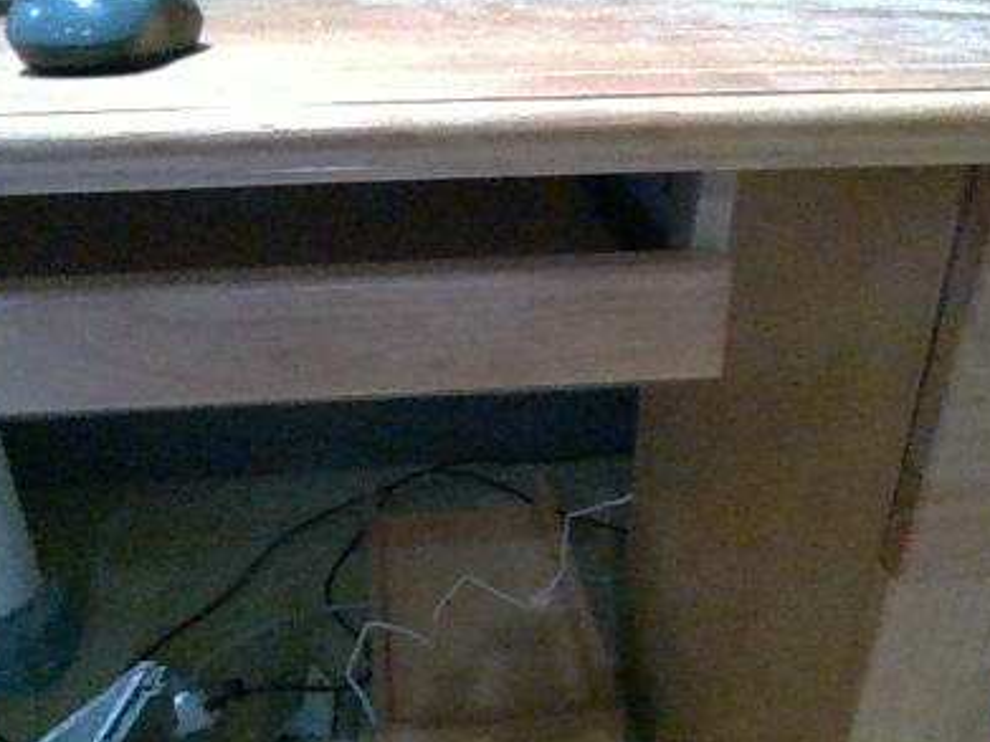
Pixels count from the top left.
In the direction the gripper is pointing, how far off is the mouse @ (92, 16)?
Answer:
In the gripper's forward direction, the gap from the tips to the mouse @ (92, 16) measures 13.3 in.
Which side of the fingers is the mouse @ (92, 16) on, and how far over?
Answer:
With respect to the gripper tips, the lateral displacement of the mouse @ (92, 16) is 6.3 in left.
